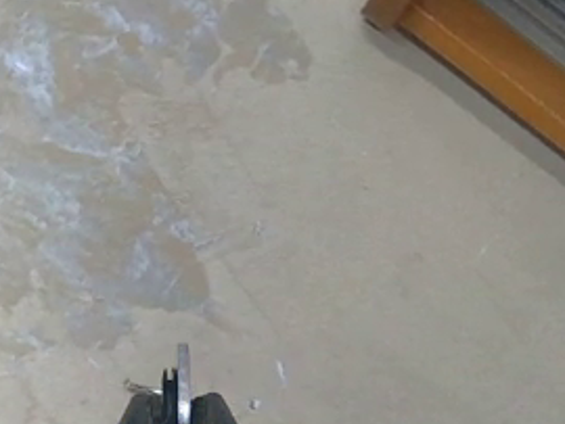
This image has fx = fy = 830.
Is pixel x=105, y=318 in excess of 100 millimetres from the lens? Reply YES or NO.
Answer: YES
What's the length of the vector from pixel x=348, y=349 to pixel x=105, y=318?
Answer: 75 millimetres
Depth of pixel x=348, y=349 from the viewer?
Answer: 253 millimetres
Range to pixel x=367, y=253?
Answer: 264 millimetres
